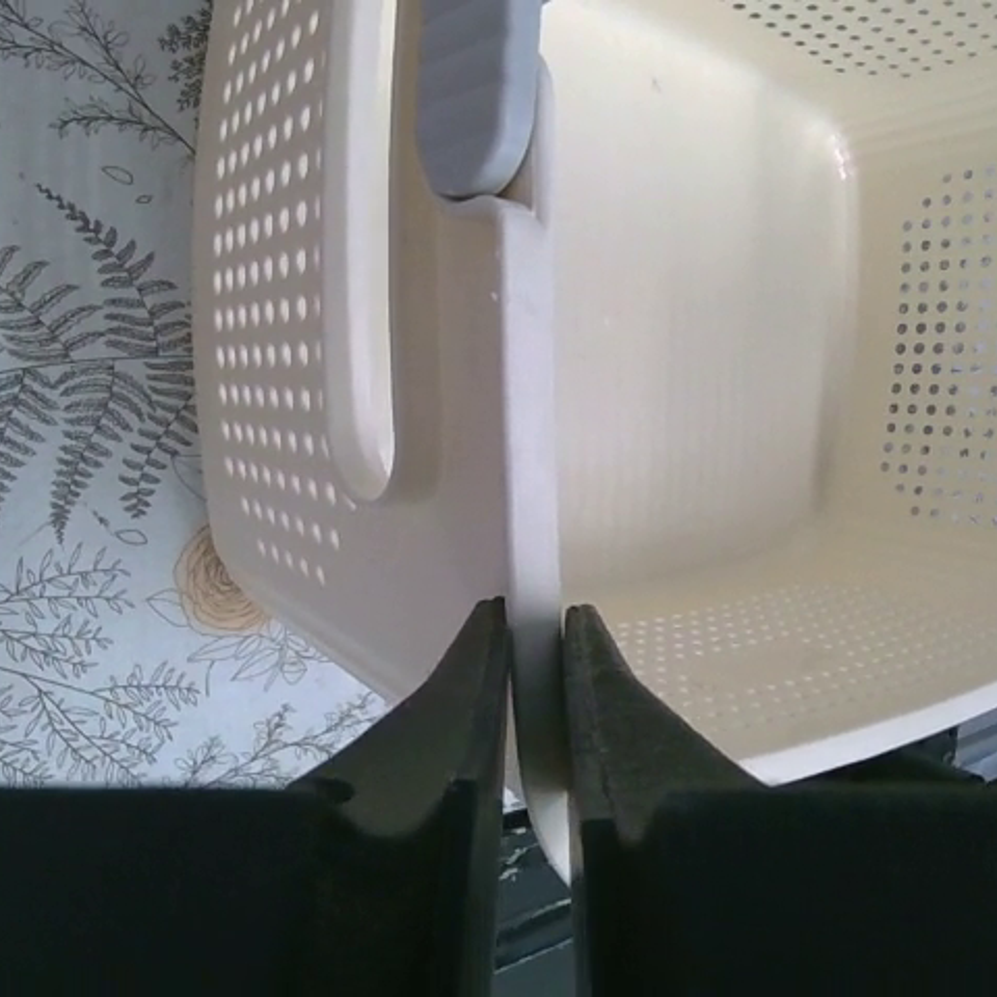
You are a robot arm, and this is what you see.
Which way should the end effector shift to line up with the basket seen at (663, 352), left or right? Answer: right
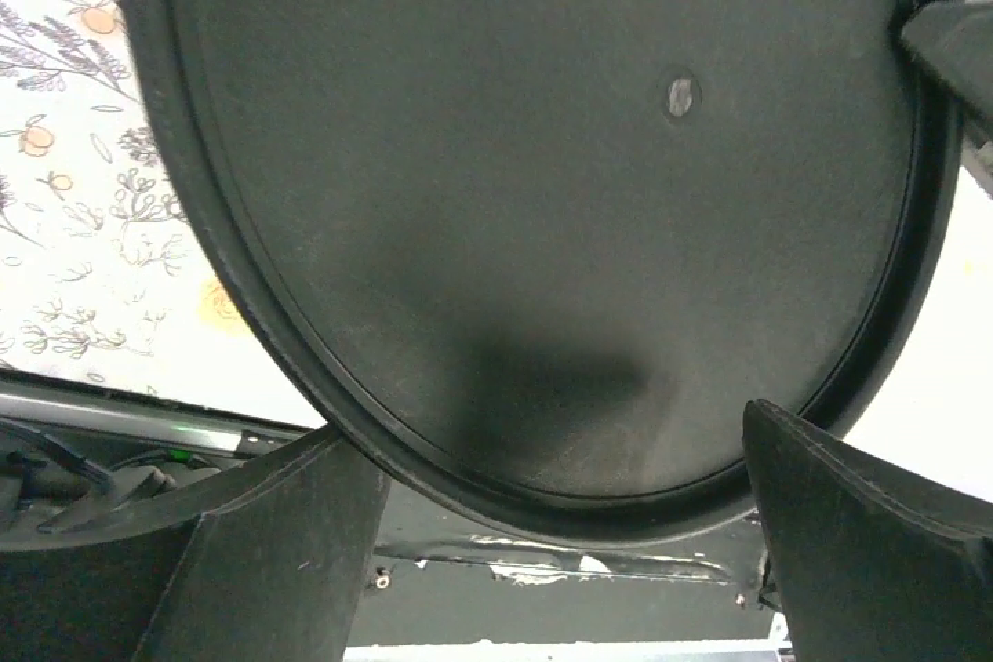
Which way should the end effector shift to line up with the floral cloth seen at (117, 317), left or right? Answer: left
